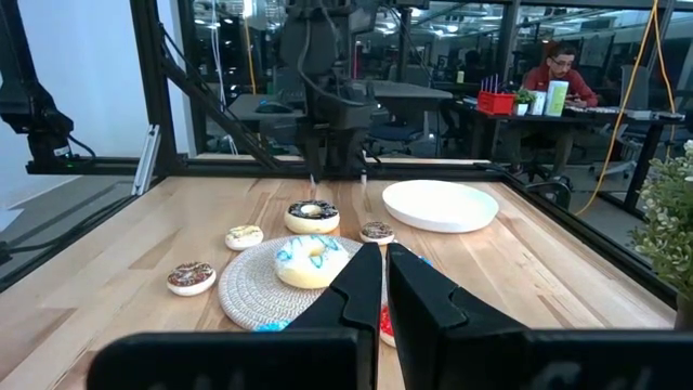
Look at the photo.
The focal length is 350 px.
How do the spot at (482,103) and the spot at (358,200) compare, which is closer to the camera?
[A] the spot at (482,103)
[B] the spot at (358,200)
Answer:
[B] the spot at (358,200)
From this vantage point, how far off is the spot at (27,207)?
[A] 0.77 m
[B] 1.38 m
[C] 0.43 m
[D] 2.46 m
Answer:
[D] 2.46 m
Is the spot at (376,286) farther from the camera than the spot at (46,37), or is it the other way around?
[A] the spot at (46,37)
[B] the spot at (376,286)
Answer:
[A] the spot at (46,37)
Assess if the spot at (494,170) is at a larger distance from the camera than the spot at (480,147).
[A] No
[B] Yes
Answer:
[A] No
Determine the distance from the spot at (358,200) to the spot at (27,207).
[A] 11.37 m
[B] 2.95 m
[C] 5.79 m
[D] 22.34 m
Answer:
[B] 2.95 m
